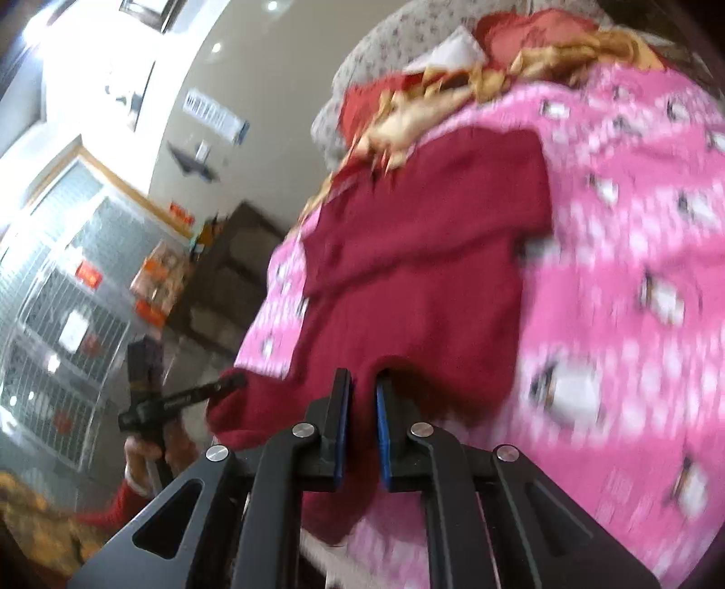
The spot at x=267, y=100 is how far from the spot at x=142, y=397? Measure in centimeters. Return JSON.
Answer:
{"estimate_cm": 155.8}
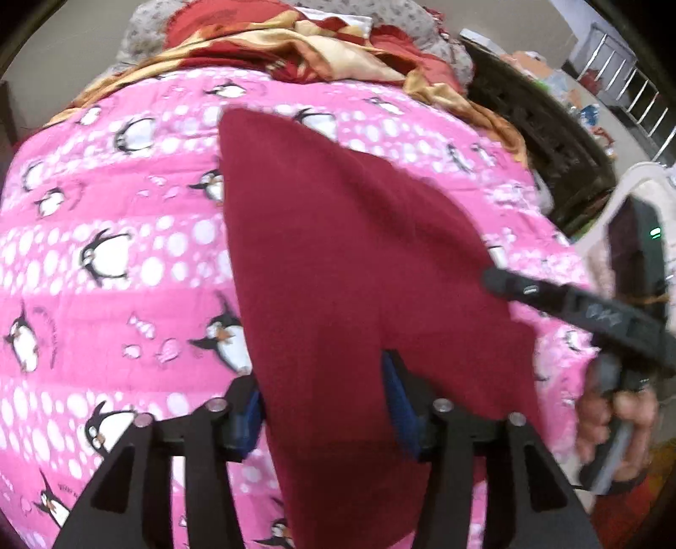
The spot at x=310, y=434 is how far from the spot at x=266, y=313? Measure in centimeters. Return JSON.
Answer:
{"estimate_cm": 5.3}
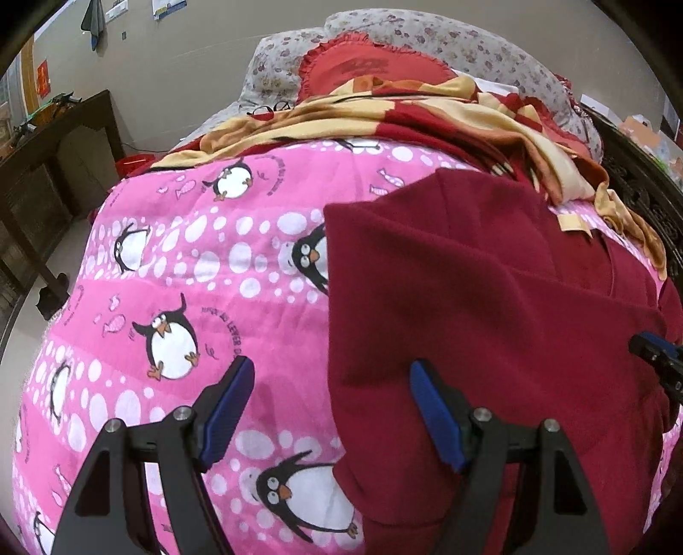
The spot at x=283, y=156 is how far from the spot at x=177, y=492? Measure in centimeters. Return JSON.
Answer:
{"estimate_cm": 21.7}
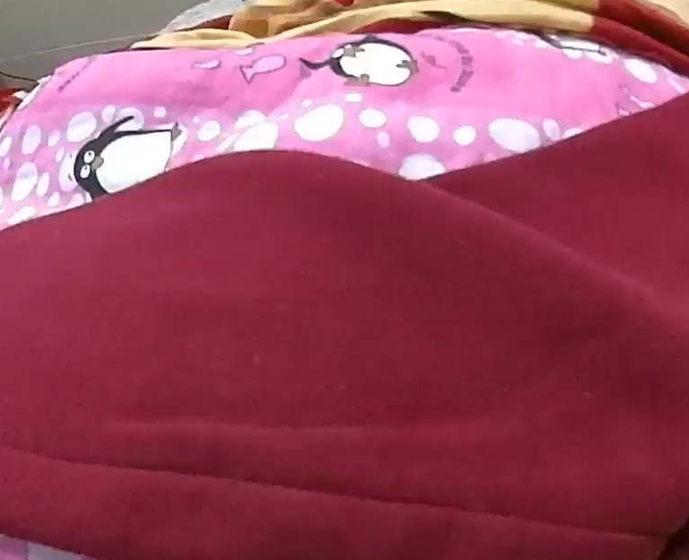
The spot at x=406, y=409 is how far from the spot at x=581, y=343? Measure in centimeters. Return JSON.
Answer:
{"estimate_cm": 4.5}
